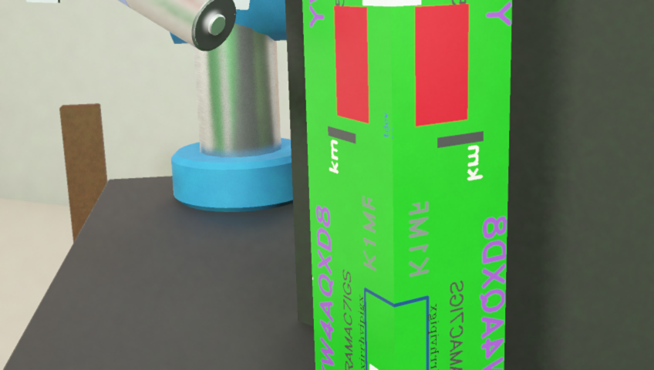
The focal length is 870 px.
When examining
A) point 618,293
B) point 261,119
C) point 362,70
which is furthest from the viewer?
point 261,119

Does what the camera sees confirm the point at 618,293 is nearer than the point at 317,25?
No

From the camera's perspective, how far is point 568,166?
294mm

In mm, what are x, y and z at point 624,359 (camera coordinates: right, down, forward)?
(100, 59, 293)

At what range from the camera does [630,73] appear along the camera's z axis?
272 millimetres

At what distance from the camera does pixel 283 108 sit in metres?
3.397

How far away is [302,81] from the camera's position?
37.9cm

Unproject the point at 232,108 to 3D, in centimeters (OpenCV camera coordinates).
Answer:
(-6.6, -5.3, 60.3)

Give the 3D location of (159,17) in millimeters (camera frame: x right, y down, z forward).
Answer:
(-51, -51, 261)

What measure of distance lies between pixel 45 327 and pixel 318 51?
23.6 centimetres

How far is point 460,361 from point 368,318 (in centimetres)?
2.9

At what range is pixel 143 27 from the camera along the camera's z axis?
11.794 feet

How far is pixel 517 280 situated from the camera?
0.318m

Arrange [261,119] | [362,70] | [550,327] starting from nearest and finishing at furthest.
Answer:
[362,70] → [550,327] → [261,119]

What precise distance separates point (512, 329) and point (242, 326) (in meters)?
0.138

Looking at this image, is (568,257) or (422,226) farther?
(568,257)

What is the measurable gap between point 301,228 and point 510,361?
0.383ft

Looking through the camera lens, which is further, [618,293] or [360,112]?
[618,293]

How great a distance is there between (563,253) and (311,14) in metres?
0.126

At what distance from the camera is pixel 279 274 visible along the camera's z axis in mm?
477

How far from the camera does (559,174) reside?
11.70 inches

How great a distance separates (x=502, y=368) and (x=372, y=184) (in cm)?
7.1

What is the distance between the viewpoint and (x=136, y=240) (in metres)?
0.545
